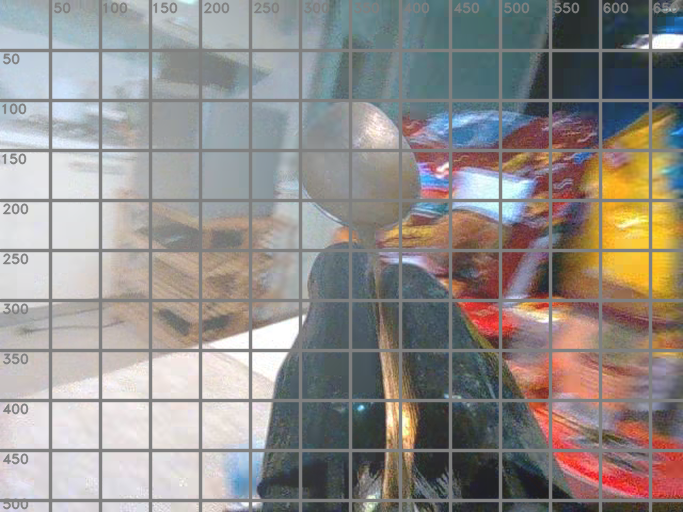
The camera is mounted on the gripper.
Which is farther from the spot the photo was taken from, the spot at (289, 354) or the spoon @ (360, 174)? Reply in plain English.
From the camera's viewpoint, the farther of the spot at (289, 354) and the spoon @ (360, 174) is the spoon @ (360, 174).
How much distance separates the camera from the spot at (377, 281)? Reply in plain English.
The photo places the spot at (377, 281) at a depth of 9.1cm.
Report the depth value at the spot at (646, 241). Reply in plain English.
The estimated depth of the spot at (646, 241) from the camera is 31.3cm.
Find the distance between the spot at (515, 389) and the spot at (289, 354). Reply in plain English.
The segment joining the spot at (515, 389) and the spot at (289, 354) has a length of 3.6cm.
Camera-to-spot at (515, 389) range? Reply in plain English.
Seen from the camera, the spot at (515, 389) lies at a depth of 6.5cm.
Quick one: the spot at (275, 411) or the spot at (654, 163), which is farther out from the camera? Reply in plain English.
When the spot at (654, 163) and the spot at (275, 411) are compared by camera distance, the farther is the spot at (654, 163).
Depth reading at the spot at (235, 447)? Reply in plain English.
The camera is separated from the spot at (235, 447) by 28.4cm.
